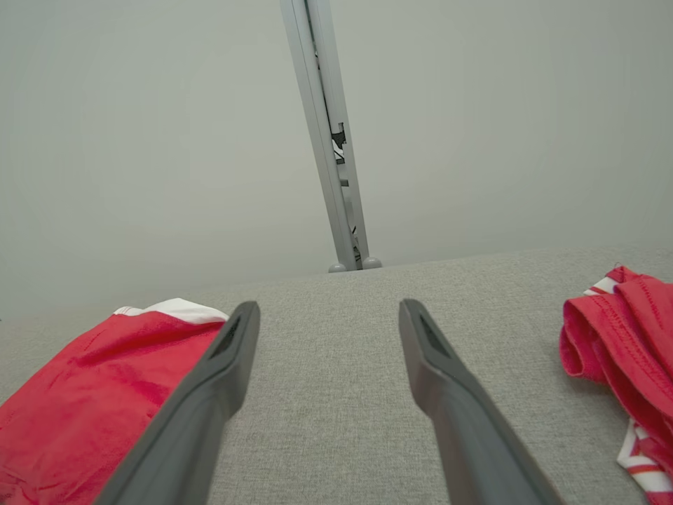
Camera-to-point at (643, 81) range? 0.568m.
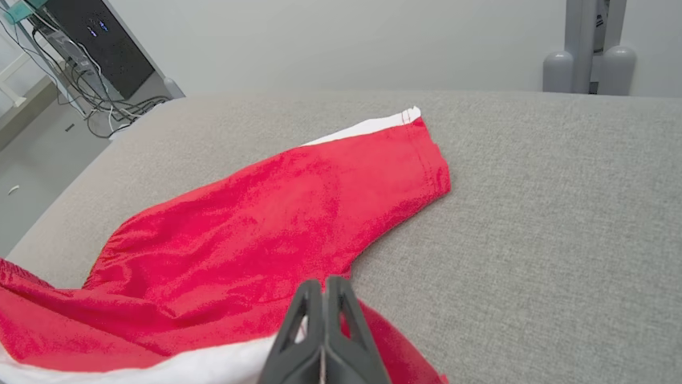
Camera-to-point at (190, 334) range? 0.243m.
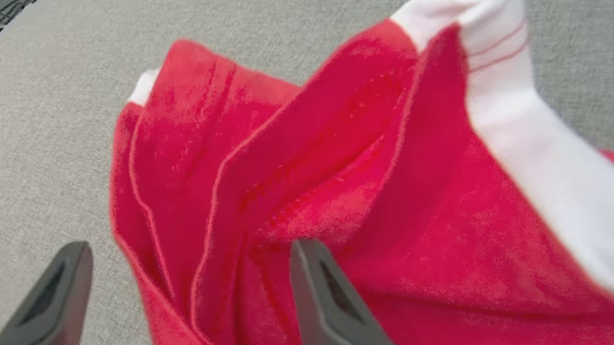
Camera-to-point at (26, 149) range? 0.293m.
